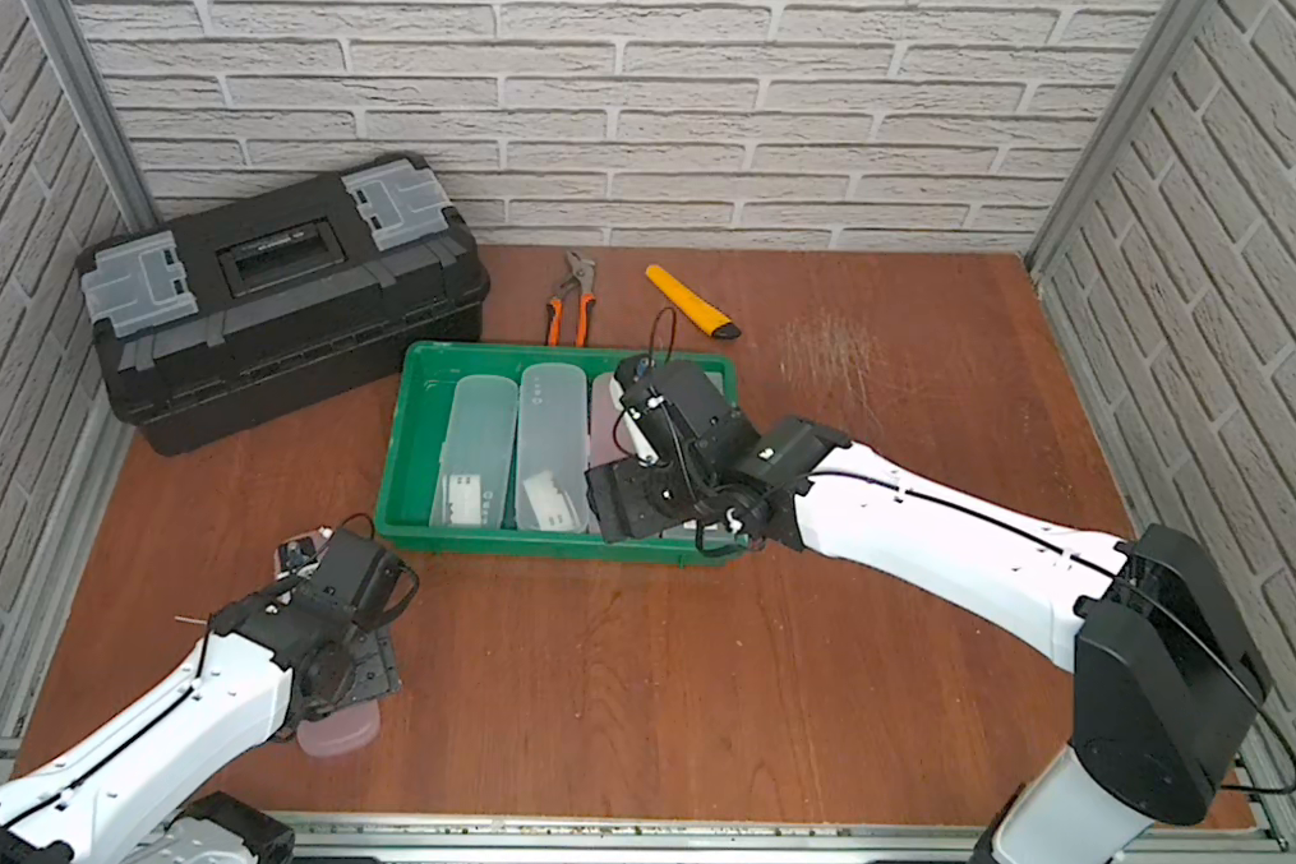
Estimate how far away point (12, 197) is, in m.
0.941
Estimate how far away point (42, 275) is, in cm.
99.6
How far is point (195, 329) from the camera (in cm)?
92.8
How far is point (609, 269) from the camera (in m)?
1.218
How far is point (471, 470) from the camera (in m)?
1.018
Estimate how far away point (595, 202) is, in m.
1.210
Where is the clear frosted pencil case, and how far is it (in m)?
(470, 490), 0.980 m
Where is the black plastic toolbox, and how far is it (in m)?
(197, 320), 0.928 m
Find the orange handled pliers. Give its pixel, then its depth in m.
(584, 269), 1.205 m
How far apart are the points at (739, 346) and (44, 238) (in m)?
0.802
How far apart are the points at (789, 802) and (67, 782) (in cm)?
60.0
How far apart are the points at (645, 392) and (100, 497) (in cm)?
68.5
